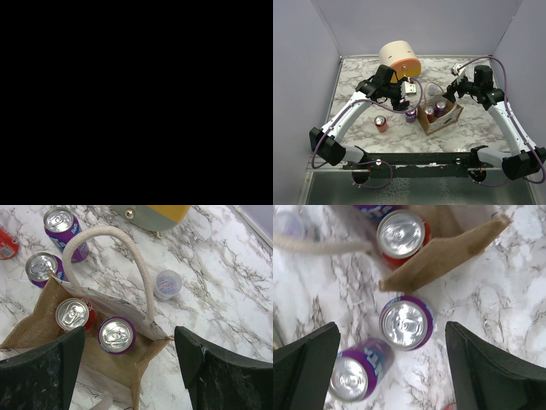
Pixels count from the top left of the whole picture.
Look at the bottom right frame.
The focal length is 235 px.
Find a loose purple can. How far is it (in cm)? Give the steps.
Pixel: (406, 323)
Opposite edges: (379, 322), (433, 322)
Size in the image = 433 - 379 = 54 px
Physical size ≈ 6.2 cm
Depth = focal length * physical size / size in the image = 235 * 6.2 / 54 = 27.0 cm
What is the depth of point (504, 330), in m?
0.352
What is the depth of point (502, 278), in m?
0.352
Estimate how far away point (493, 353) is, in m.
0.091
